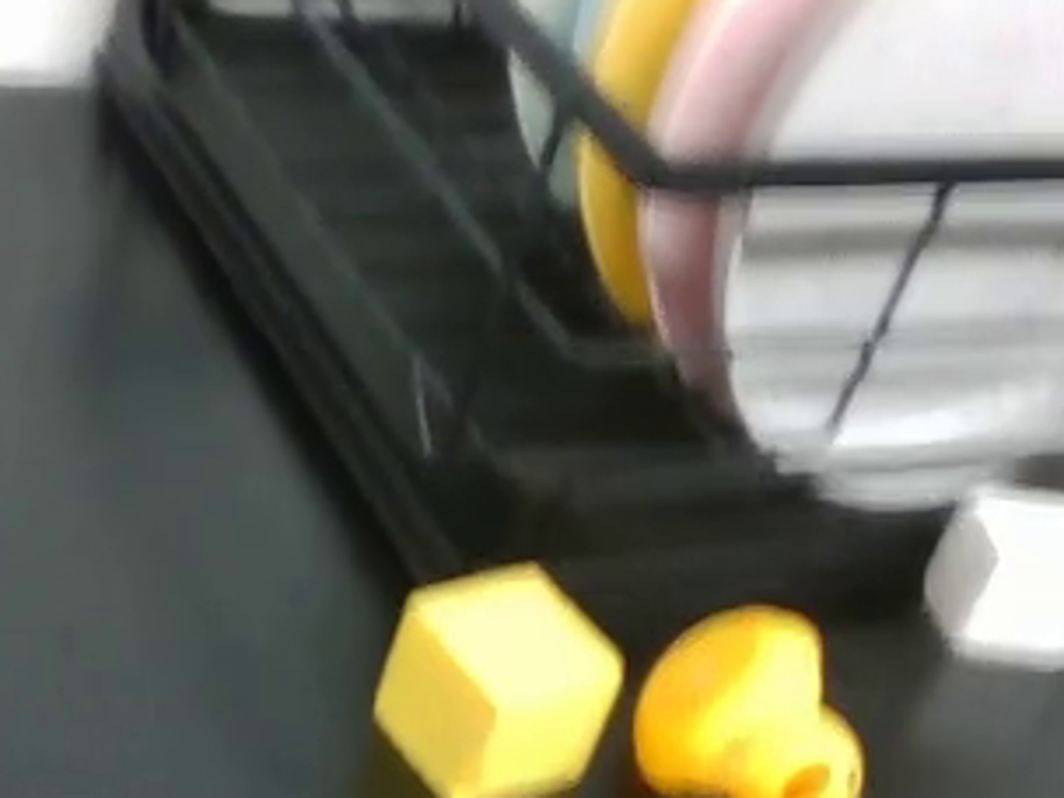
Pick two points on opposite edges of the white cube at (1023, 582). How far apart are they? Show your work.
Real span ≈ 4.5 cm
Endpoints: (1012, 663), (1037, 493)
Span in the image = √((1037 - 1012)² + (663 - 493)²) = 172 px
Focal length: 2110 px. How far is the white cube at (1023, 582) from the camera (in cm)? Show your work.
Distance from the camera = focal length × real span / span in the image = 2110 × 4.5 / 172 = 55.2 cm
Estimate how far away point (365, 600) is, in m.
0.53
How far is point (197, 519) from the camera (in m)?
0.54
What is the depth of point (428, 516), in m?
0.54
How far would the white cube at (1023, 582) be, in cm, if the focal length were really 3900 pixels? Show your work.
Distance from the camera = focal length × real span / span in the image = 3900 × 4.5 / 172 = 102.0 cm
